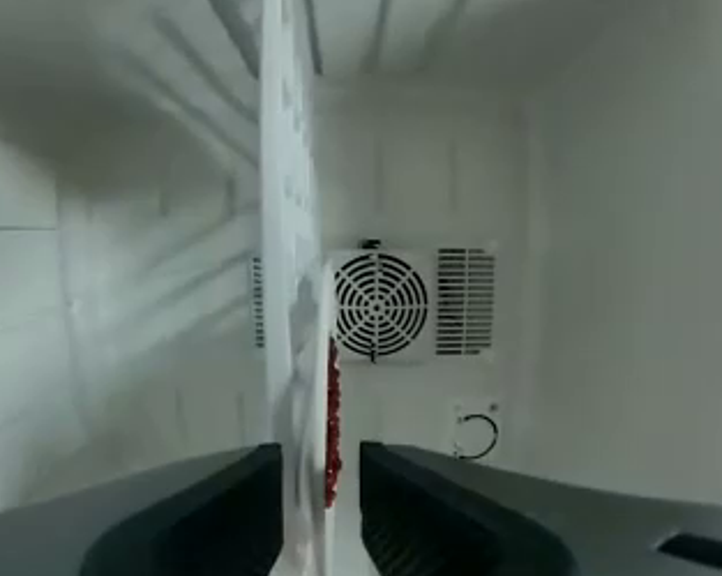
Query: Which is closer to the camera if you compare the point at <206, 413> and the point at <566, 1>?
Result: The point at <566, 1>
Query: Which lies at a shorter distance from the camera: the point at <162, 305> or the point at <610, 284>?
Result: The point at <610, 284>
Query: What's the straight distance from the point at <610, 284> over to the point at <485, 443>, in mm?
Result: About 177 mm
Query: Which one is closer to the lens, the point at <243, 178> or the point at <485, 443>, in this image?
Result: The point at <243, 178>
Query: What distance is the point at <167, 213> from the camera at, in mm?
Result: About 250 mm
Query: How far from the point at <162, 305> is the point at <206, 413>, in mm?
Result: About 102 mm
